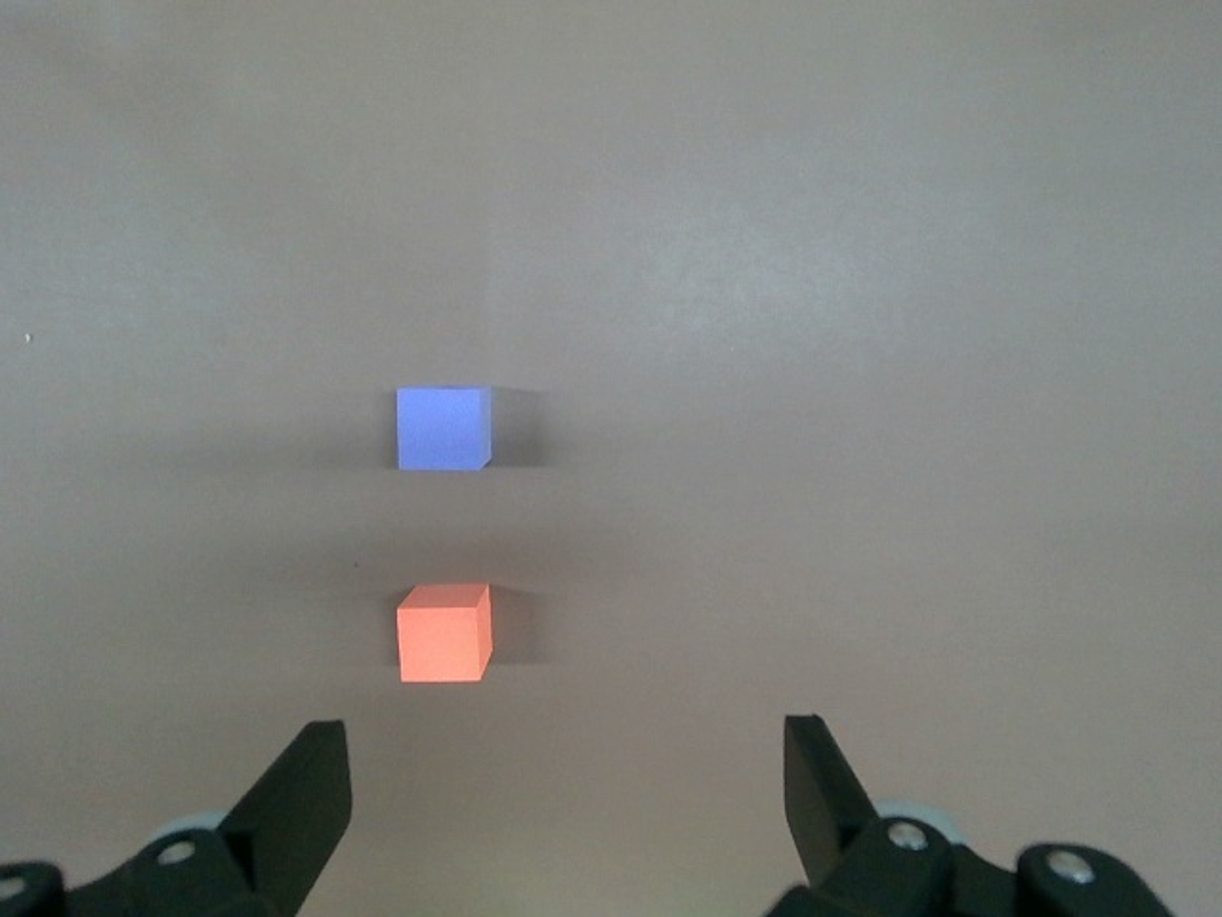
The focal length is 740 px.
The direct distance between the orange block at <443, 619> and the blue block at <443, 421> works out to 0.154 metres.
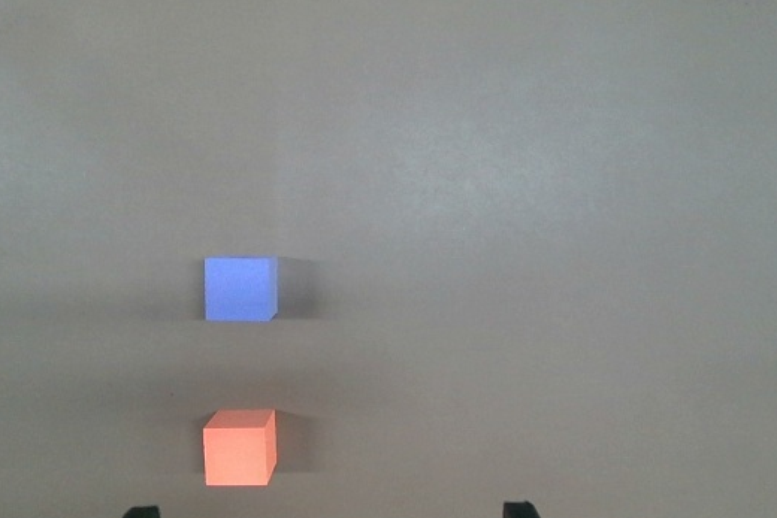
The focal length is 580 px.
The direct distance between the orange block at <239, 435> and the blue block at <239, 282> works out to 0.152 metres.
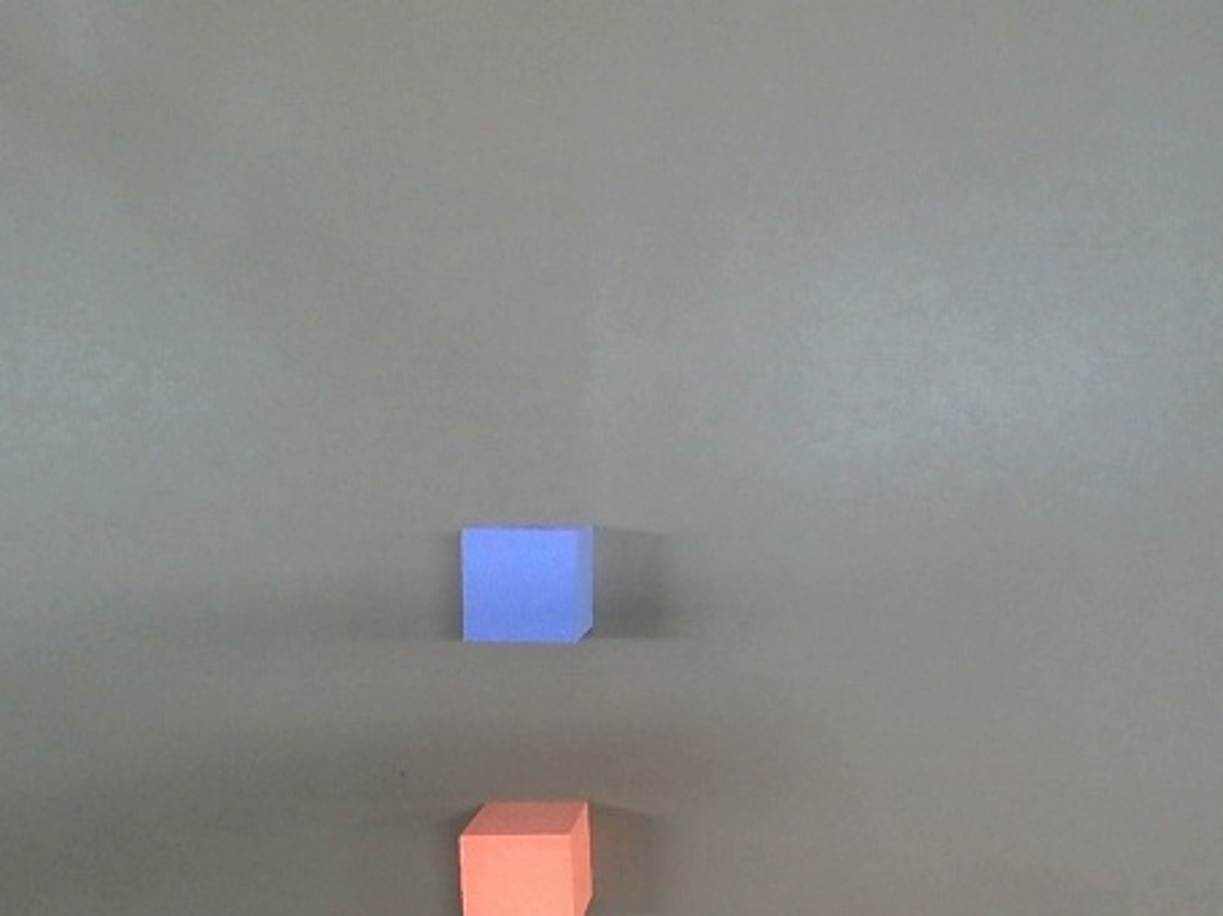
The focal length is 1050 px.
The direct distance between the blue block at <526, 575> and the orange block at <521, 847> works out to 0.151 metres.
